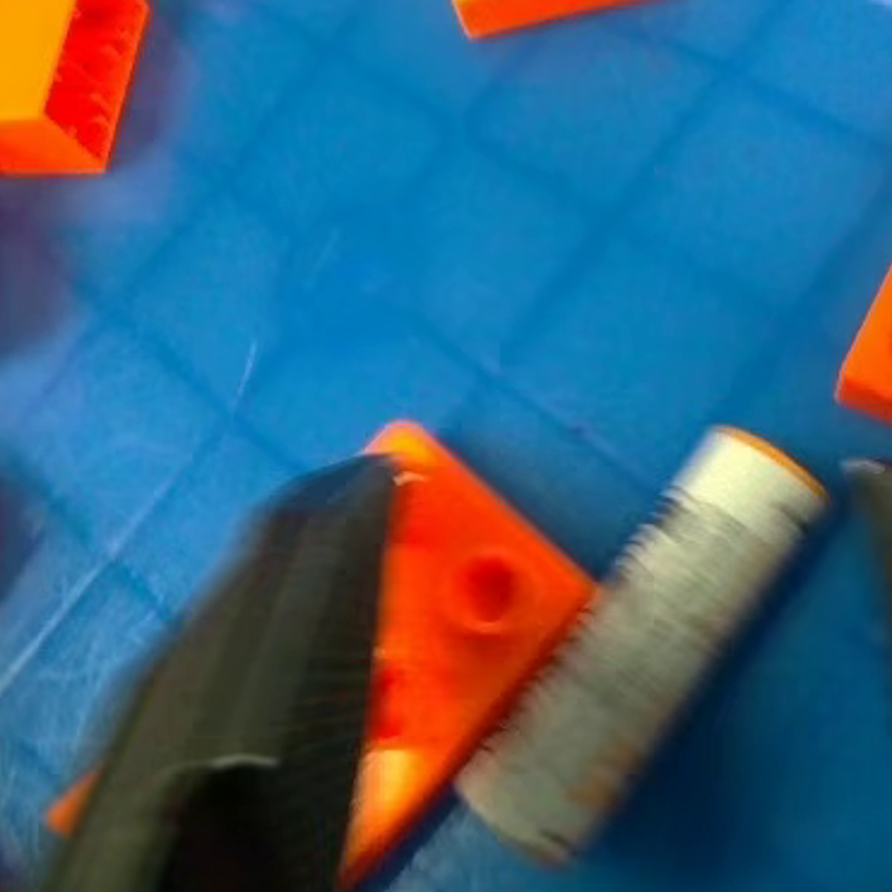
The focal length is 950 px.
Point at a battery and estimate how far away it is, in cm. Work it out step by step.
Position in the image: (638, 638)
Edge pixels: (502, 839), (783, 455)
Span in pixels = √((783 - 502)² + (839 - 455)²) = 476 px
Physical span ≈ 5.0 cm
Depth = focal length × physical span / span in pixels = 950 × 5.0 / 476 = 10.0 cm
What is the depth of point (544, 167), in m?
0.13
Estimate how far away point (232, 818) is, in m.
0.06
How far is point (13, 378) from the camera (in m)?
0.14
